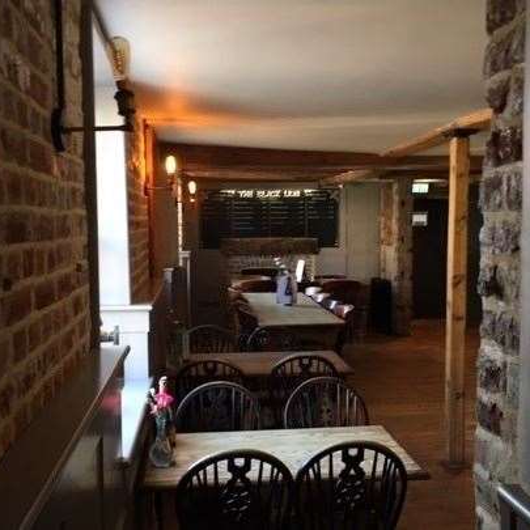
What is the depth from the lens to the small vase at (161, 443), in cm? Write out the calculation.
Opposite edges: (162, 412), (162, 467)
True size across the view ≈ 23.7 cm
Size in the image = 467 - 412 = 55 px
Focal length ≈ 620 px
Depth = focal length · true size / size in the image = 620 · 23.7 / 55 = 267.2 cm
